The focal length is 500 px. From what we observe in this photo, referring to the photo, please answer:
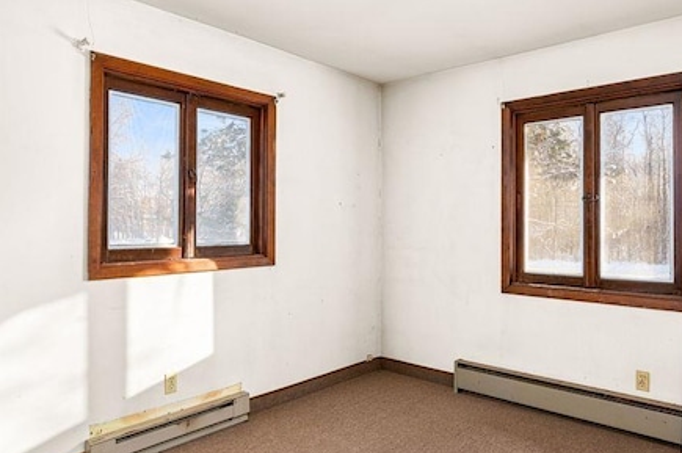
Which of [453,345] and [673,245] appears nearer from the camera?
[673,245]

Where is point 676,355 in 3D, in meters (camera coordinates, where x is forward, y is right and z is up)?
(2.86, 2.02, -0.77)

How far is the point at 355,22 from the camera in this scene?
3138 millimetres

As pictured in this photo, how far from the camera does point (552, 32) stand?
318 cm

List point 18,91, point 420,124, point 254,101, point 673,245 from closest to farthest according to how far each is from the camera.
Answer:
point 18,91
point 673,245
point 254,101
point 420,124

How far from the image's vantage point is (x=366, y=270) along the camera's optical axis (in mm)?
4389

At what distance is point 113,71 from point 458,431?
293 centimetres

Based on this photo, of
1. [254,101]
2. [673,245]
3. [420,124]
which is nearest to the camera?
[673,245]

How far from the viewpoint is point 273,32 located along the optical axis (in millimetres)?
3338

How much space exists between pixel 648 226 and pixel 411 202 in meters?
1.84

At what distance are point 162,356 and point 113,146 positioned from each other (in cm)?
124

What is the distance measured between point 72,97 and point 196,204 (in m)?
0.91

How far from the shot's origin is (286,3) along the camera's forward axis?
114 inches

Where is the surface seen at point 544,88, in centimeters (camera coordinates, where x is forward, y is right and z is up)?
(348, 146, 98)

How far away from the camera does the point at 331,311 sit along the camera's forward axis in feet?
13.4

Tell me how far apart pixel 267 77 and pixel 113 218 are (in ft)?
4.78

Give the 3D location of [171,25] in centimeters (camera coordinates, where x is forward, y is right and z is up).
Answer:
(307, -101, 120)

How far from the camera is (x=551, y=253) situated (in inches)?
138

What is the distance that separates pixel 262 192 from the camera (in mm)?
3622

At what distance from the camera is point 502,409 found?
344 centimetres

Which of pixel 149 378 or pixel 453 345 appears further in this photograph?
pixel 453 345

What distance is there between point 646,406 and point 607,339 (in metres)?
0.45

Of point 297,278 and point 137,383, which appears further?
point 297,278
